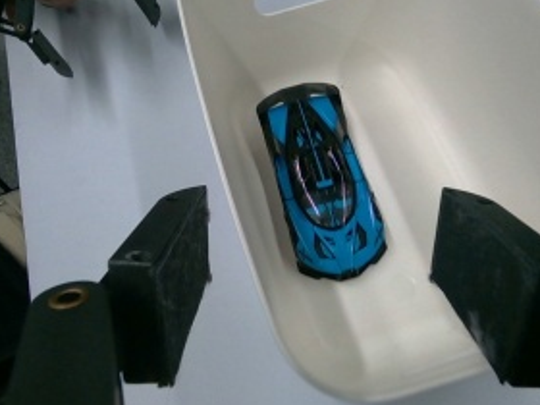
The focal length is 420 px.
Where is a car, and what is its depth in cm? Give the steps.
Position in the image: (334, 218)
Opposite edges: (298, 85), (349, 277)
Size in pixels = √((349 − 298)² + (277 − 85)²) = 199 px
Physical size ≈ 15.4 cm
Distance = focal length × physical size / size in pixels = 420 × 15.4 / 199 = 32.5 cm
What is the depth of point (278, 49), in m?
0.34
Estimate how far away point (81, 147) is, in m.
0.37
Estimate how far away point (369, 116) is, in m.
0.36
